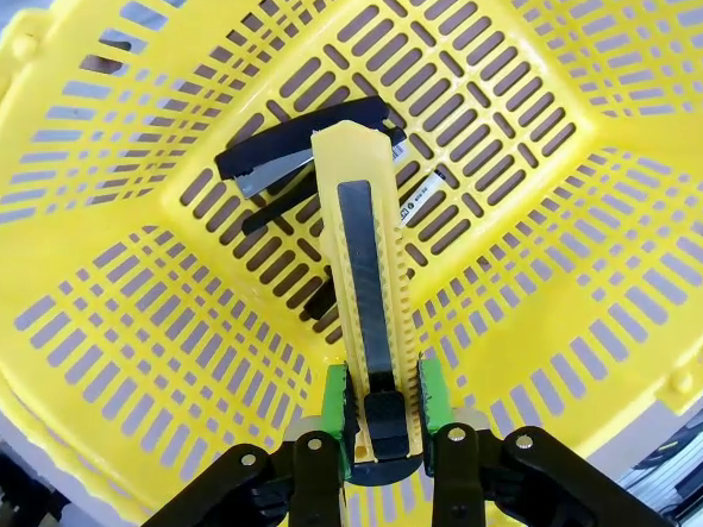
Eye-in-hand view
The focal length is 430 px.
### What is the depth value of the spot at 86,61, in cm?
12.1

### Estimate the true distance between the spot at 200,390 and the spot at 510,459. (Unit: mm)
182

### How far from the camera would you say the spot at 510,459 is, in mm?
90

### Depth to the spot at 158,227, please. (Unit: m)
0.279

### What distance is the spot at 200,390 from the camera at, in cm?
22.3

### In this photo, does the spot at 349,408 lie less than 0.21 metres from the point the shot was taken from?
yes

